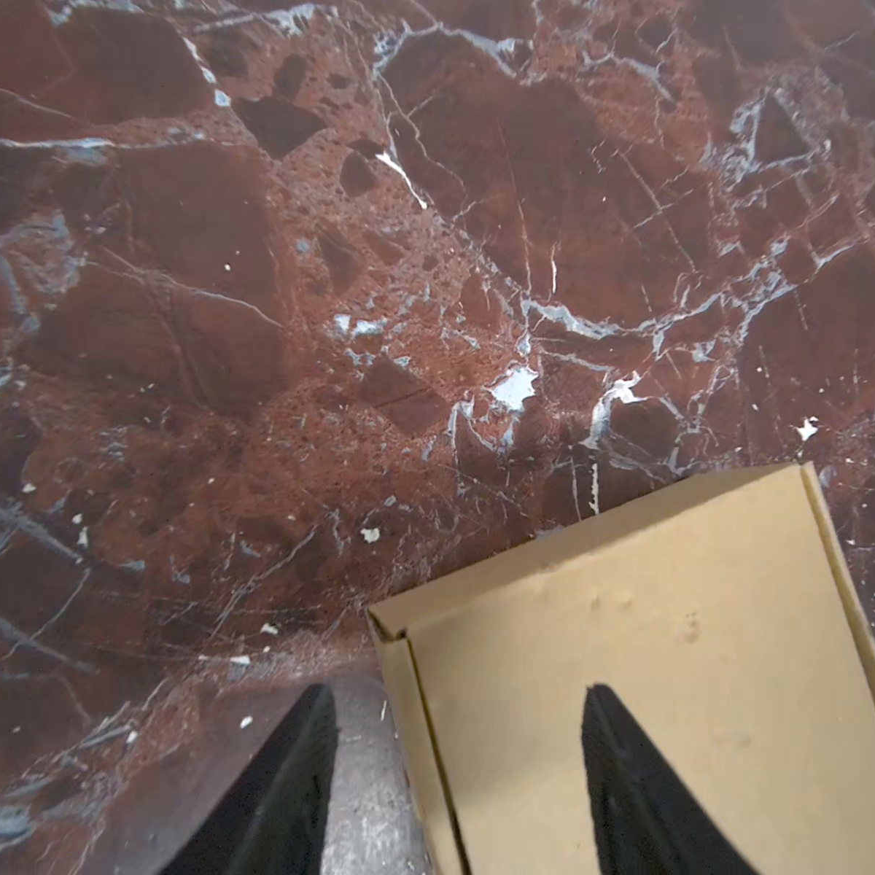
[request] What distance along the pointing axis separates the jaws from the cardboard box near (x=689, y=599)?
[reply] 48 millimeters
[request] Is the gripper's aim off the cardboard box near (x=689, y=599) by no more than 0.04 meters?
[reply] nope
